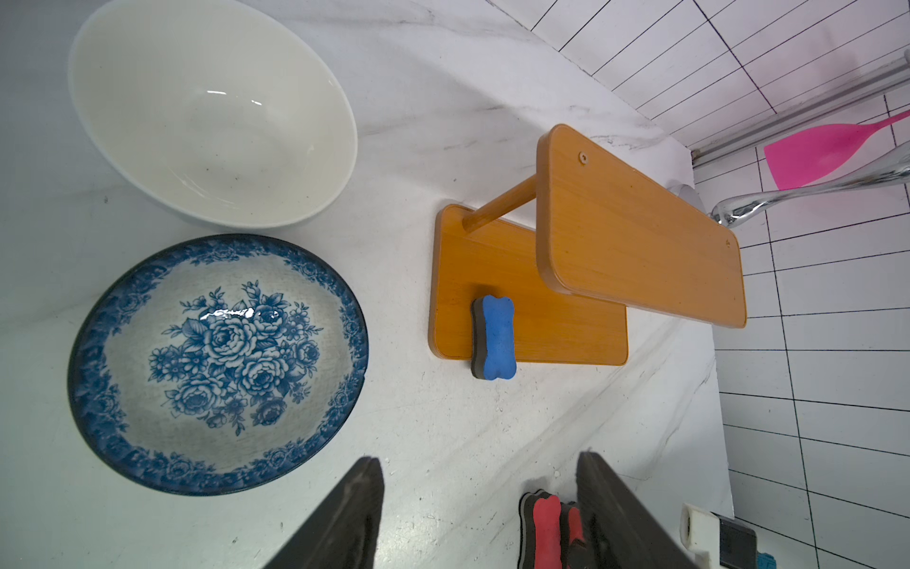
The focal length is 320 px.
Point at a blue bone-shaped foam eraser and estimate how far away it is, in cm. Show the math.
Location: (494, 311)
Endpoints: (473, 337), (513, 337)
Apparent size = 513 − 473 = 40 px
Actual size ≈ 3.6 cm
Distance = focal length × actual size ÷ apparent size = 320 × 3.6 ÷ 40 = 28.8 cm
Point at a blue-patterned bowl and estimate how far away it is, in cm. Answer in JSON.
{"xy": [219, 356], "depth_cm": 19.0}
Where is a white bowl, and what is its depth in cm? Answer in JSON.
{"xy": [213, 107], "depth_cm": 20.8}
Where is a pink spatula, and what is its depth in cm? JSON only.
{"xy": [804, 157], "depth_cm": 50.7}
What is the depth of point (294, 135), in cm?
22.0
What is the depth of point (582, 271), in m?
0.19
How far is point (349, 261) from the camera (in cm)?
25.1
